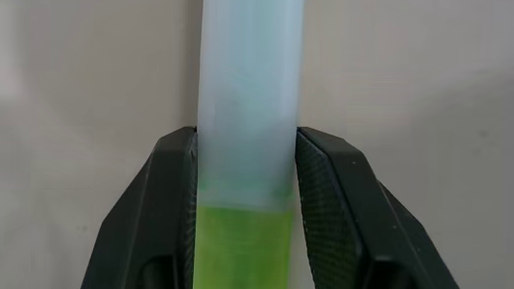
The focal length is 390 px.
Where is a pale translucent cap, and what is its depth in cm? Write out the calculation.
Pixel: (249, 142)
Endpoints: (202, 45), (301, 50)
Size in the image = √((301 − 202)² + (50 − 45)²) = 99 px
Physical size ≈ 2.4 cm
Depth = focal length × physical size ÷ size in the image = 390 × 2.4 ÷ 99 = 9.5 cm
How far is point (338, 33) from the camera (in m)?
0.092
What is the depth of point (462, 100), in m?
0.095
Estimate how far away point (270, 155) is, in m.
0.093
